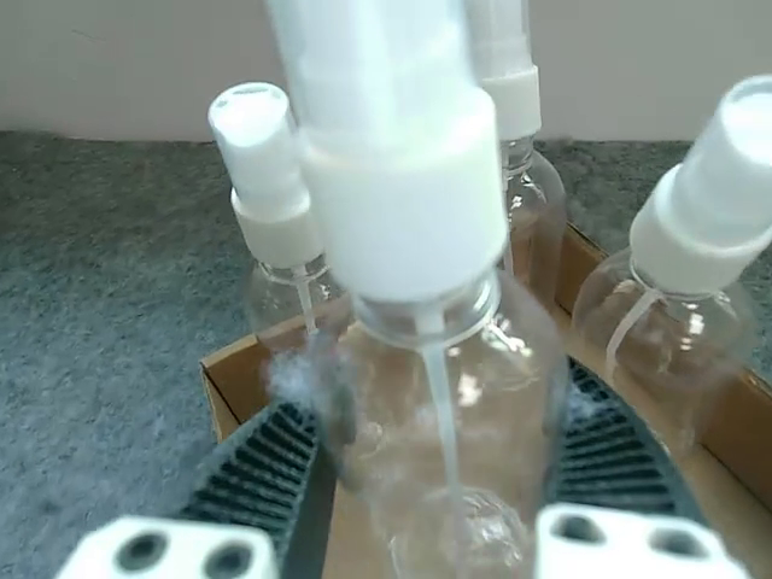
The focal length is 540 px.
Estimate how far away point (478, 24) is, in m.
0.14
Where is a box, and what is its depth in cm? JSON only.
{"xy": [732, 457], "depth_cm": 18.2}
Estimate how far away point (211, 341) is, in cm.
26.4
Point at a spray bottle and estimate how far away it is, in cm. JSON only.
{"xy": [291, 282], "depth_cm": 15.1}
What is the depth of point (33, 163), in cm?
40.8
